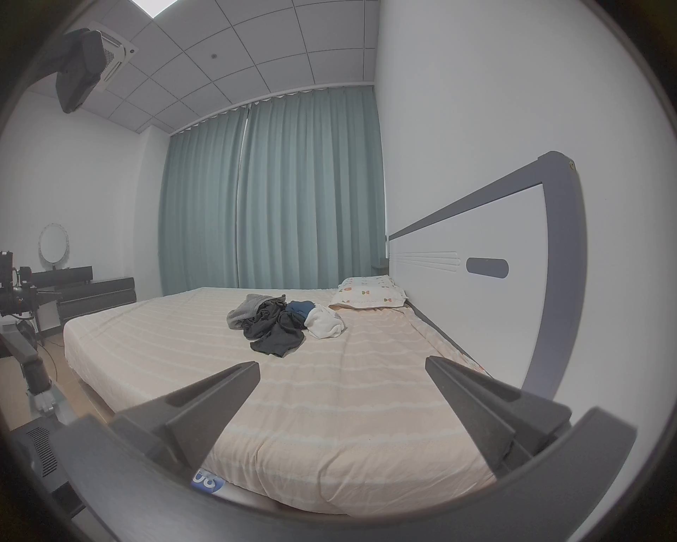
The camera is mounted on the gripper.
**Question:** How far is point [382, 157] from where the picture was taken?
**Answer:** 68.7 inches.

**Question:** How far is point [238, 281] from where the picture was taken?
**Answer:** 79.6 inches.

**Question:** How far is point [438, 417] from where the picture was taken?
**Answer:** 10.0 inches.

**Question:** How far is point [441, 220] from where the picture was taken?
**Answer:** 22.8 inches.

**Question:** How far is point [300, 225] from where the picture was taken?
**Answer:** 75.1 inches.

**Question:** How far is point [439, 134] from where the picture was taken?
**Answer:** 19.9 inches.

